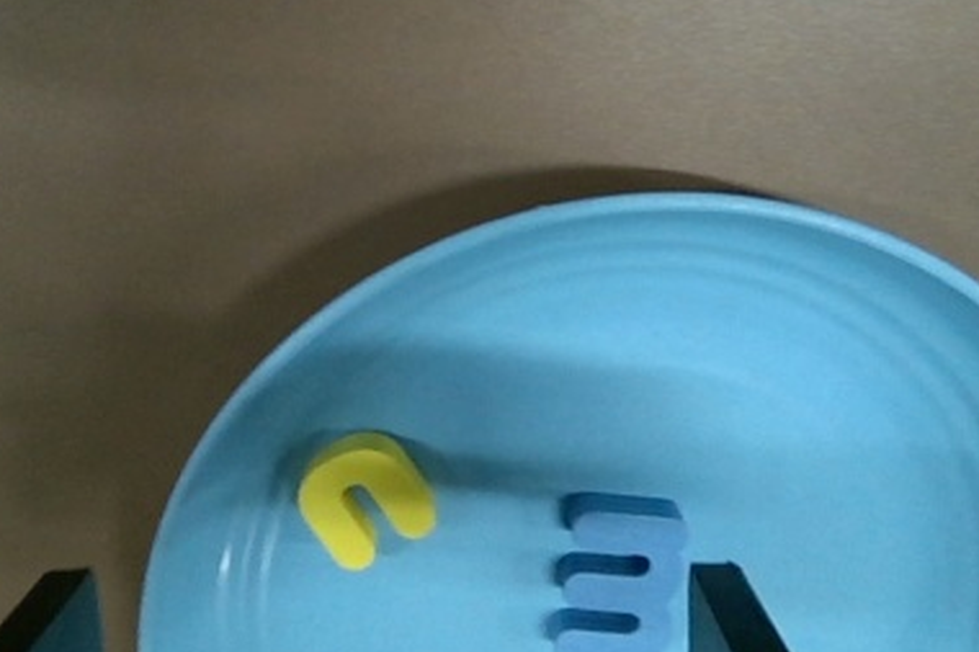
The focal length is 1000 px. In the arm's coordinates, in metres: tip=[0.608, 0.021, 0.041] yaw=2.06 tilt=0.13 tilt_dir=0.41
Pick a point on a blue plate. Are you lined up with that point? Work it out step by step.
Blue plate: at (972, 367)
Going straight down, the gripper lands at: (406, 476)
Error right in the image ≈ 0.109 m
Error up in the image ≈ 0.022 m
Image right, in the arm's axes = (cos(yaw), sin(yaw)) = (cos(2.06), sin(2.06)) = (-0.470, 0.883)
Image up, in the arm's axes = (-sin(yaw), cos(yaw)) = (-0.883, -0.470)
Move = error right · image right + error up · image up = 0.109 · (-0.470, 0.883) + 0.022 · (-0.883, -0.470) = (-0.071, 0.086) m
New position = tip + move = (0.608, 0.021) + (-0.071, 0.086) = (0.537, 0.107) m
Length of the move = √((-0.071)² + 0.086²) = 0.112 m
Lined up (within 0.02 m)? 0.112 ≥ 0.02, so no
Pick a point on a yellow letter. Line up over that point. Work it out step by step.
Yellow letter: at (364, 498)
Going straight down, the gripper lands at: (406, 476)
Error right in the image ≈ -0.009 m
Error up in the image ≈ -0.009 m
Image right, in the arm's axes = (cos(yaw), sin(yaw)) = (cos(2.06), sin(2.06)) = (-0.470, 0.883)
Image up, in the arm's axes = (-sin(yaw), cos(yaw)) = (-0.883, -0.470)
Move = error right · image right + error up · image up = -0.009 · (-0.470, 0.883) + (-0.009) · (-0.883, -0.470) = (0.012, -0.004) m
New position = tip + move = (0.608, 0.021) + (0.012, -0.004) = (0.620, 0.017) m
Length of the move = √(0.012² + (-0.004)²) = 0.013 m
Lined up already (within 0.02 m)? 0.013 < 0.02, so yes
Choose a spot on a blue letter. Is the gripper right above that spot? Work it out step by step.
Blue letter: at (622, 575)
Going straight down, the gripper lands at: (406, 476)
Error right in the image ≈ 0.043 m
Error up in the image ≈ -0.025 m
Image right, in the arm's axes = (cos(yaw), sin(yaw)) = (cos(2.06), sin(2.06)) = (-0.470, 0.883)
Image up, in the arm's axes = (-sin(yaw), cos(yaw)) = (-0.883, -0.470)
Move = error right · image right + error up · image up = 0.043 · (-0.470, 0.883) + (-0.025) · (-0.883, -0.470) = (0.002, 0.050) m
New position = tip + move = (0.608, 0.021) + (0.002, 0.050) = (0.610, 0.071) m
Length of the move = √(0.002² + 0.050²) = 0.050 m
Lined up (within 0.02 m)? 0.050 ≥ 0.02, so no
